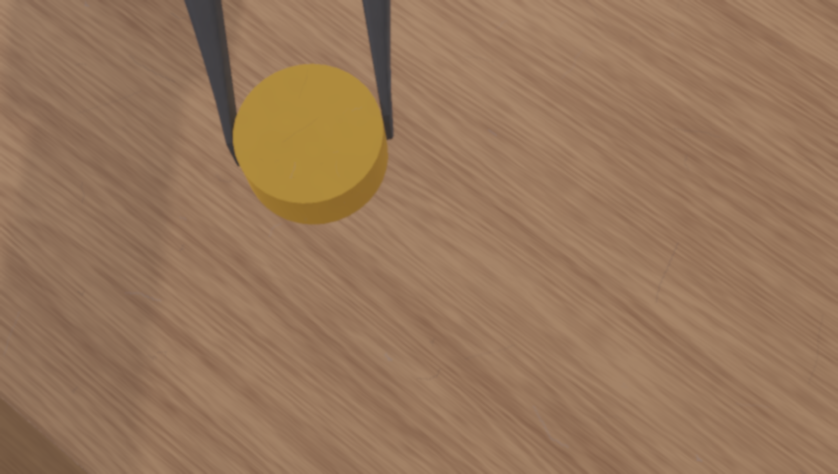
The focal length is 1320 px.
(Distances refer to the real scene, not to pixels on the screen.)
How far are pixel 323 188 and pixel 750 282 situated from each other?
0.299 metres

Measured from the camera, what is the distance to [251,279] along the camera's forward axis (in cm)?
62.9

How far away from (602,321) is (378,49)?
0.823 ft

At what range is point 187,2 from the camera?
1.377 ft

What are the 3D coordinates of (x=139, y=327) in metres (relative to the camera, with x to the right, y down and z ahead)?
(-0.132, 0.043, 0.620)

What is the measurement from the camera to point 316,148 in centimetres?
40.0

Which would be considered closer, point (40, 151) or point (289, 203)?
point (289, 203)

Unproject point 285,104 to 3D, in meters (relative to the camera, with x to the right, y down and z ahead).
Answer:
(-0.041, -0.041, 0.405)

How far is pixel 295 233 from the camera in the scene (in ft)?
2.095

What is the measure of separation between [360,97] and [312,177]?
0.097ft

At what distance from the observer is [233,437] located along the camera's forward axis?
1.964 feet

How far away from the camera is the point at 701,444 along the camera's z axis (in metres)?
0.595

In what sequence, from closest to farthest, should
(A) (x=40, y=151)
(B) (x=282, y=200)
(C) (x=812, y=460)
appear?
(B) (x=282, y=200)
(C) (x=812, y=460)
(A) (x=40, y=151)

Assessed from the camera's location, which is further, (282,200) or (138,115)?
(138,115)

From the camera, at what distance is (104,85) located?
0.672m

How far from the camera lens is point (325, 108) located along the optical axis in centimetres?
40.4

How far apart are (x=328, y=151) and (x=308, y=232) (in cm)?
24.1
